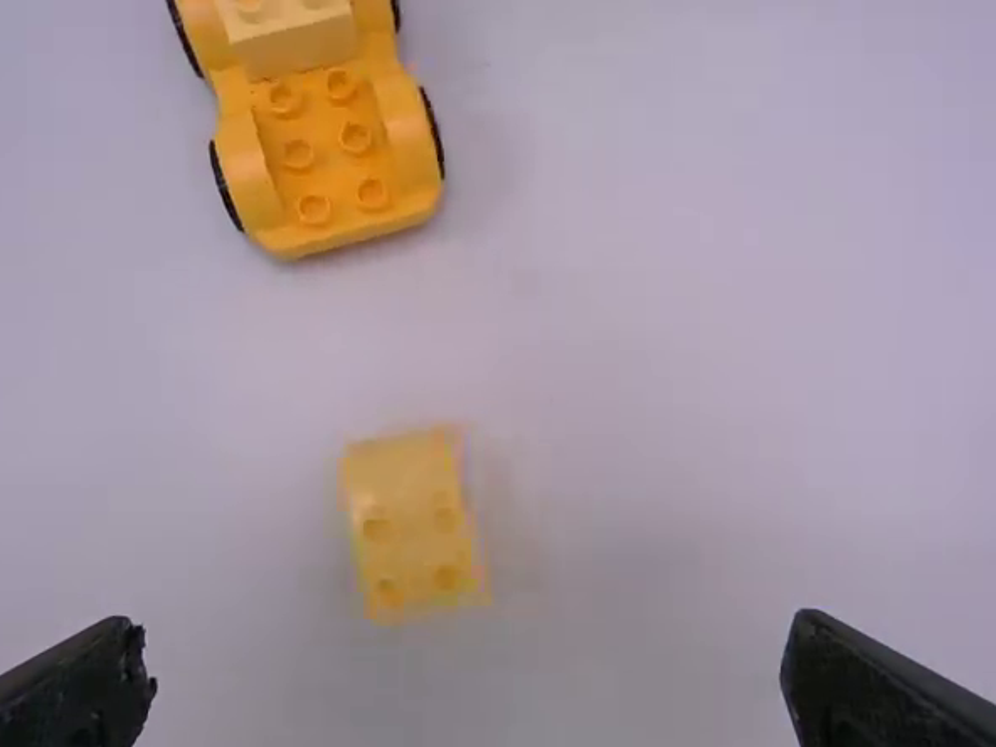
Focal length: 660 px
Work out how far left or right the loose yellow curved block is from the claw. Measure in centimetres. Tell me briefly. 1.3 centimeters left, approximately.
